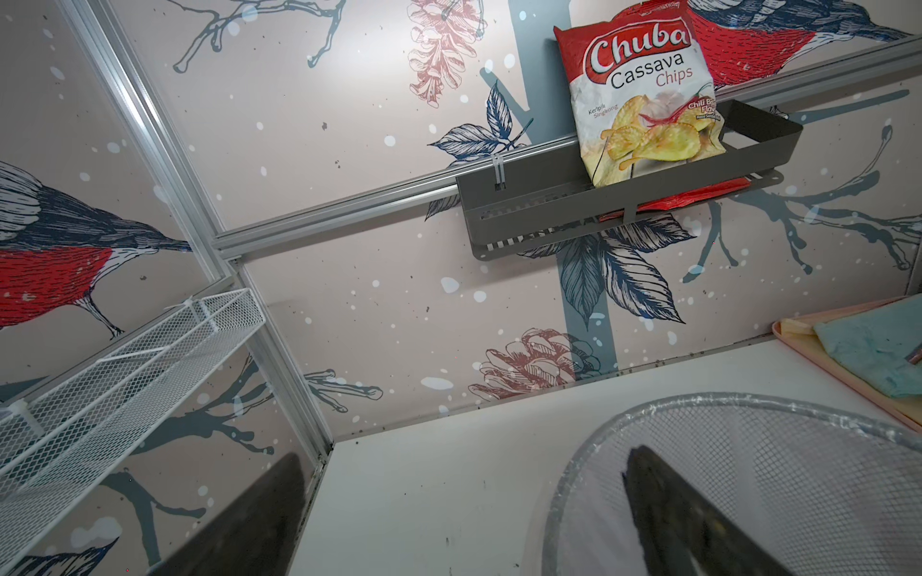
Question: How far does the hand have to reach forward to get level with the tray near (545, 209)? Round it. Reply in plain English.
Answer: 32 centimetres or so.

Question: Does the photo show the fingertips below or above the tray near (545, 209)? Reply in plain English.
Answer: In the photo, the fingertips are below the tray near (545, 209).

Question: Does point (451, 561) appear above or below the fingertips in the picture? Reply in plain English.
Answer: In the picture, point (451, 561) is below the fingertips.

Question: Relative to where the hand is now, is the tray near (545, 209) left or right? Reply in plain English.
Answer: Right.

